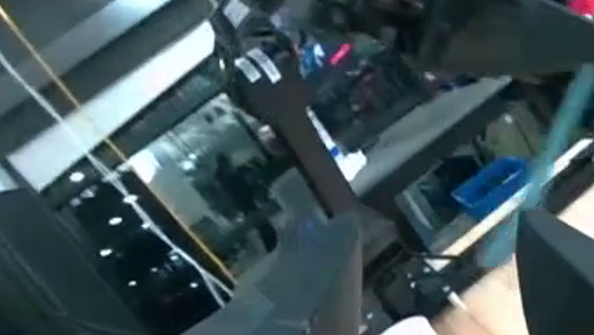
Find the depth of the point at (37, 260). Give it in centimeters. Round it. 294 centimeters
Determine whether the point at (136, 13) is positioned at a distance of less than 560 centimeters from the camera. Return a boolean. True
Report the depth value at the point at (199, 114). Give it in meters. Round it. 3.77 meters
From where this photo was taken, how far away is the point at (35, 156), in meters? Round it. 3.78 meters
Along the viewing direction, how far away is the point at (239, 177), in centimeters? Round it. 377 centimeters
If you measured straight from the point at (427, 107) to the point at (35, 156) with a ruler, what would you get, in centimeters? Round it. 303 centimeters
